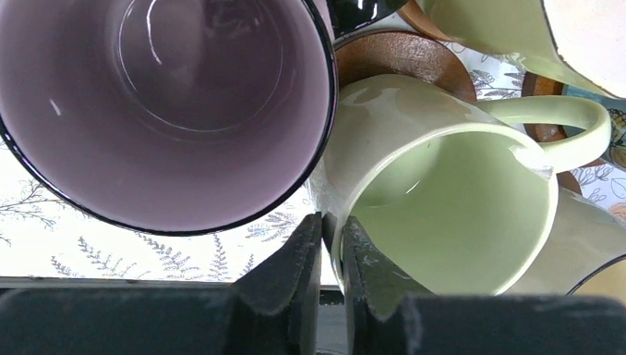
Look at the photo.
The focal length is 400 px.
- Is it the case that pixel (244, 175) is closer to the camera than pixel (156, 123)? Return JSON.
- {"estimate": true}
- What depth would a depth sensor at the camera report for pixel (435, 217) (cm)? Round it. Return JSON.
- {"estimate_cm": 20}
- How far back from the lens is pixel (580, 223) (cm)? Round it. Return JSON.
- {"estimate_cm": 19}
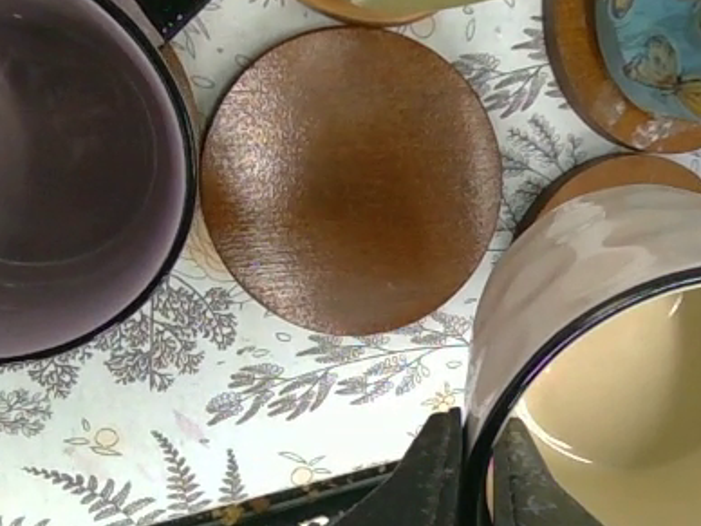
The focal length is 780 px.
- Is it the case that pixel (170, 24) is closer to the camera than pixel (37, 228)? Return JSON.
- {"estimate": true}
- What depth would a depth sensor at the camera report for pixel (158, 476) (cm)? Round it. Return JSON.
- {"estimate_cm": 30}
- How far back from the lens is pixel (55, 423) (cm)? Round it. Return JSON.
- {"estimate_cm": 29}
